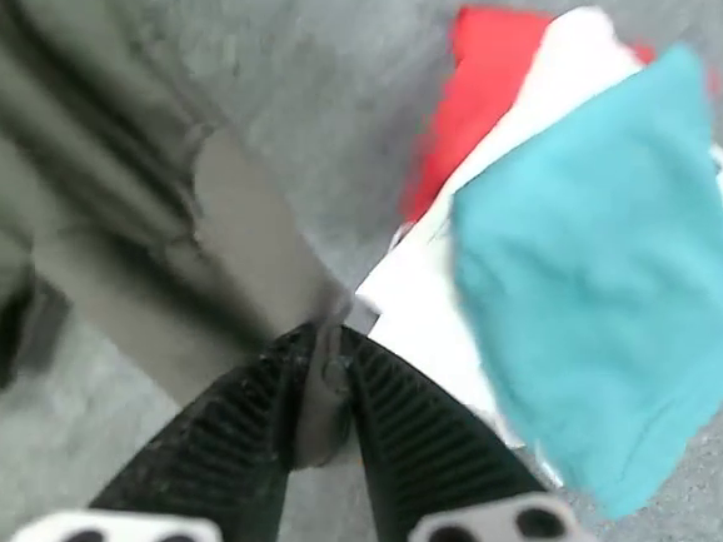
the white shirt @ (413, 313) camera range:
23.1 centimetres.
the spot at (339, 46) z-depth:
23.1 centimetres.
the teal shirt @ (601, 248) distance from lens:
22.5 centimetres.
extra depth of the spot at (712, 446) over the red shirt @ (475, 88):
12.0 centimetres.
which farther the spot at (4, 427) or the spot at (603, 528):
The spot at (603, 528).
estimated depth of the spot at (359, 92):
23.7 centimetres.
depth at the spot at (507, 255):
21.5 centimetres.
